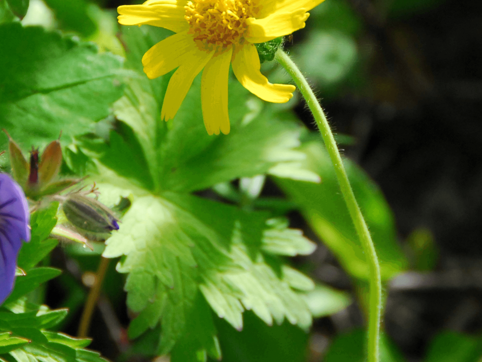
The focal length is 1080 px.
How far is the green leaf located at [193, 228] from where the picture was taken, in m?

0.221

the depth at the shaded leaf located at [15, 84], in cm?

22.4

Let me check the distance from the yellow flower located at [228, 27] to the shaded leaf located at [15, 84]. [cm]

4.9

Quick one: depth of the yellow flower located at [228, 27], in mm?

207

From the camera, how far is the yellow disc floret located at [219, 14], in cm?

20.7

